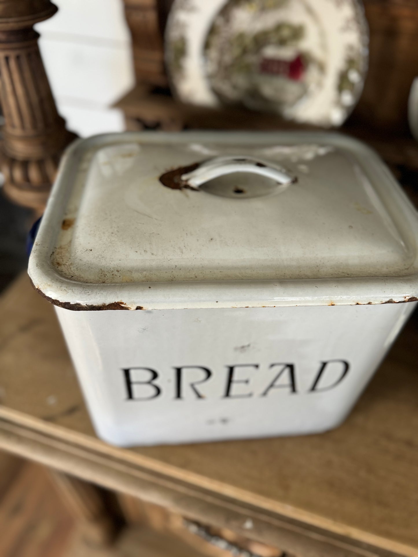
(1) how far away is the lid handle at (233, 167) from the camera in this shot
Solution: 53.7 centimeters
